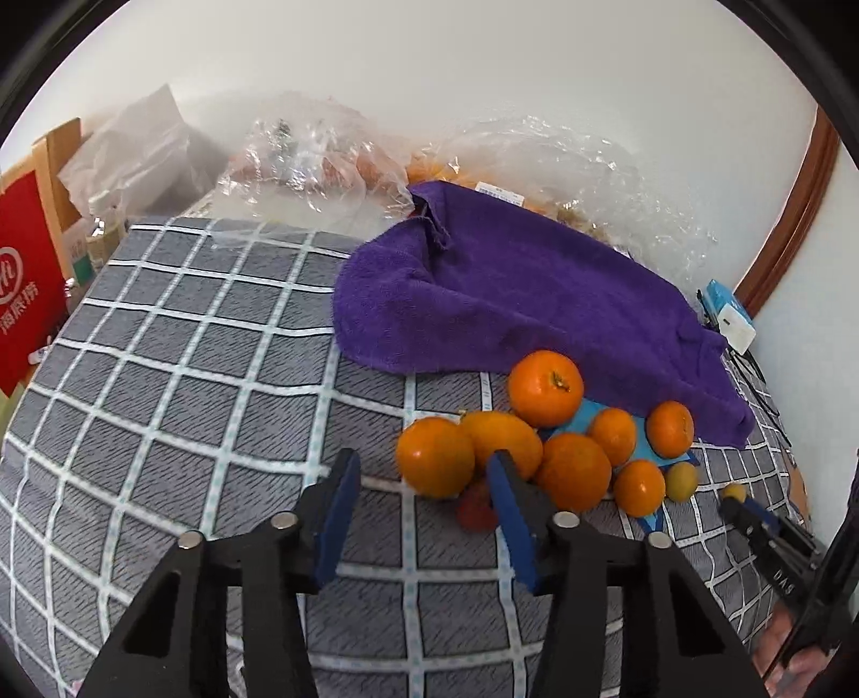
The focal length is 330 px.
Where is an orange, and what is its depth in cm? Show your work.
Location: (436, 457)
Edges: (435, 416), (435, 499)
Apparent span = 499 - 416 = 83 px
True span ≈ 3.3 cm
Distance from the camera = focal length * true span / apparent span = 330 * 3.3 / 83 = 13.1 cm
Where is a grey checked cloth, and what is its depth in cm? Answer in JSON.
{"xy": [188, 387], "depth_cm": 13.5}
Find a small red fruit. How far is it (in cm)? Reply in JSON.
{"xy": [475, 510], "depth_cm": 12.3}
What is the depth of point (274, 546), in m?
0.064
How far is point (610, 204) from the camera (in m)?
0.358
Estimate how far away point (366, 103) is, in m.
0.334
